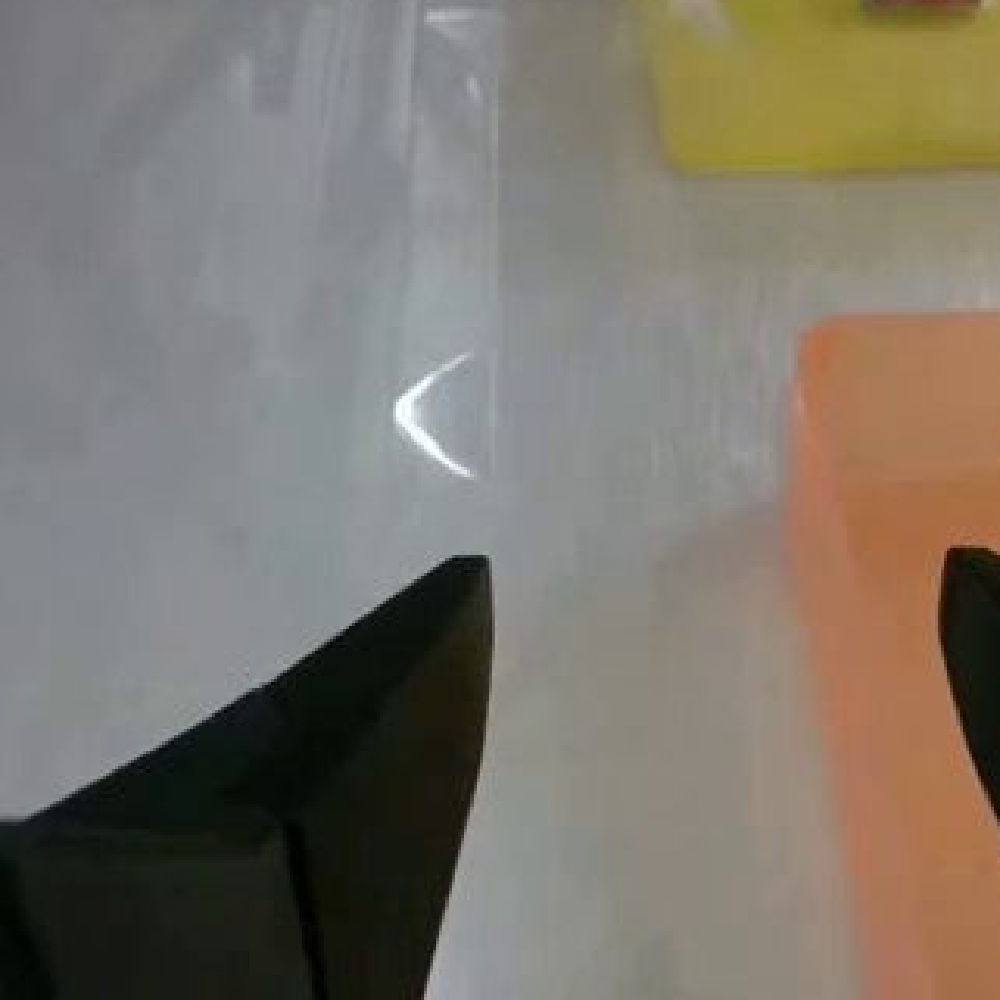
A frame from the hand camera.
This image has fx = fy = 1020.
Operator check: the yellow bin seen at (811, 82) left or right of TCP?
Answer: I'd say right.
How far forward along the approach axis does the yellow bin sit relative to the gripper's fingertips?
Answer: Still 30.9 cm.
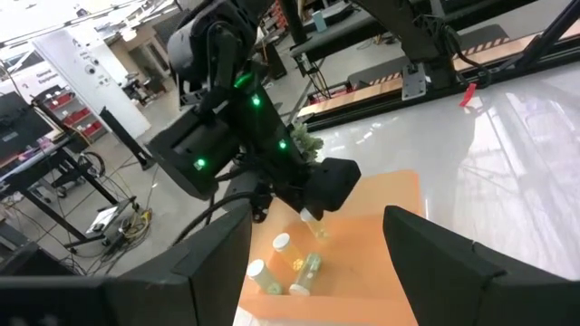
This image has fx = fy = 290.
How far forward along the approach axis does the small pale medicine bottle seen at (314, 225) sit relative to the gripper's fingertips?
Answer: Still 26.8 cm.
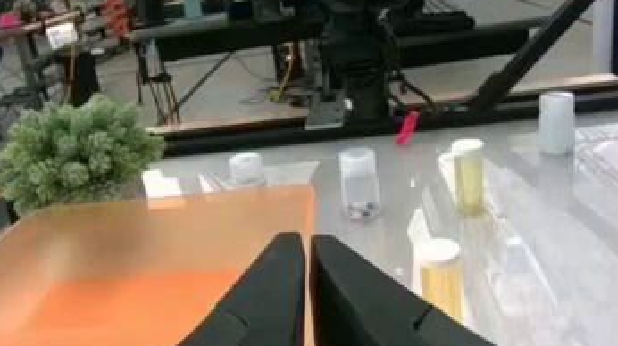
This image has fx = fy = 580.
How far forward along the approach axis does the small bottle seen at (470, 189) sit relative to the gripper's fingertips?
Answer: Still 34.3 cm.
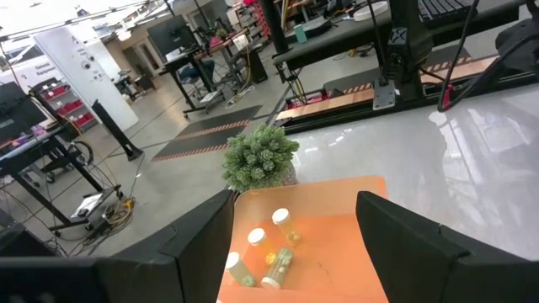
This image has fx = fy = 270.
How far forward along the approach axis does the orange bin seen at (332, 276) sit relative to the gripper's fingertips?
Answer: Still 18.8 cm.
